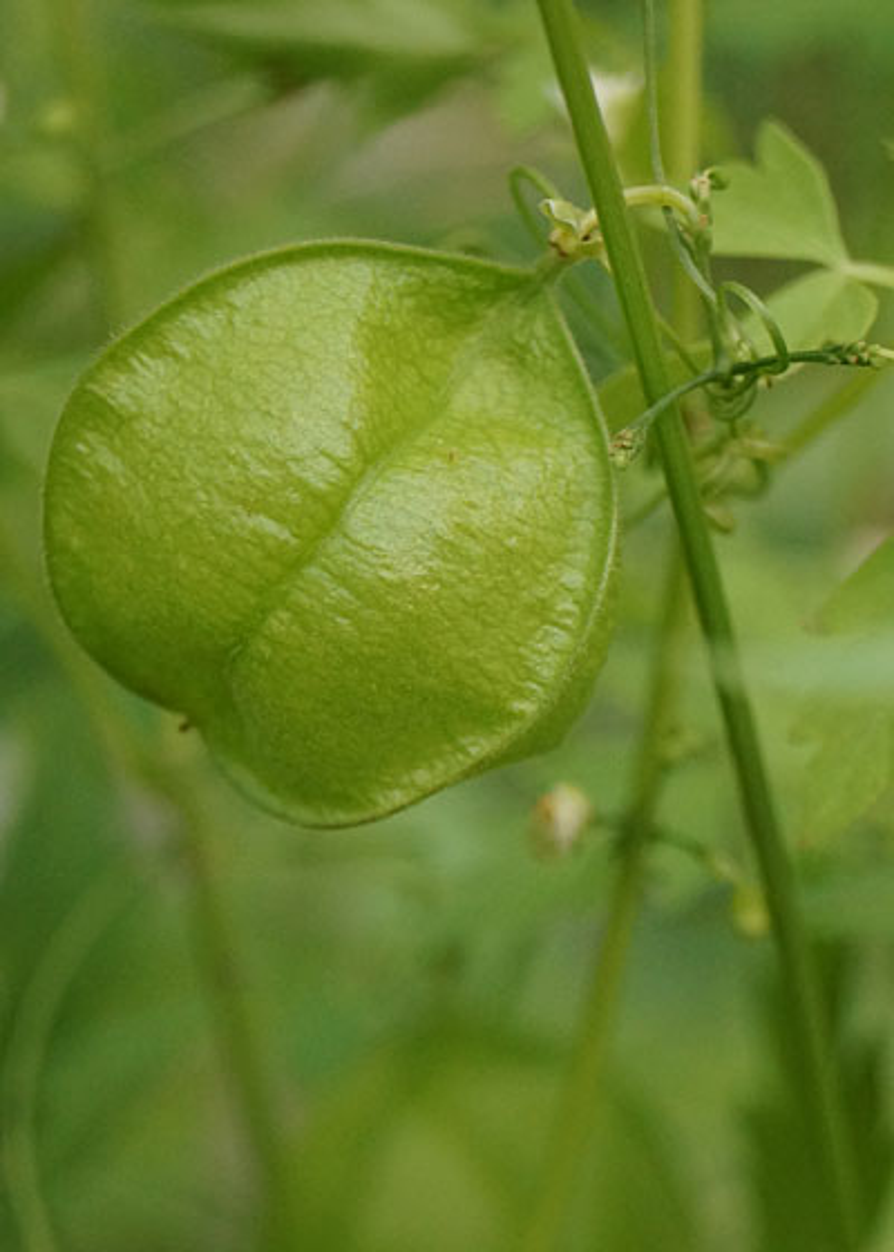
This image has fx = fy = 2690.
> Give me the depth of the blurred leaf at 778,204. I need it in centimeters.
15.0 centimeters
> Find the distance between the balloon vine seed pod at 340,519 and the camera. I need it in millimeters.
134 millimeters
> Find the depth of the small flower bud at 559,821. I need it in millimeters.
166 millimeters
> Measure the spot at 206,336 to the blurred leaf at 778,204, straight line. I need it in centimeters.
3.5 centimeters
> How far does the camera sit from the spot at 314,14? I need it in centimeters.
19.1 centimeters
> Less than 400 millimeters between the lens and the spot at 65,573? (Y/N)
Y
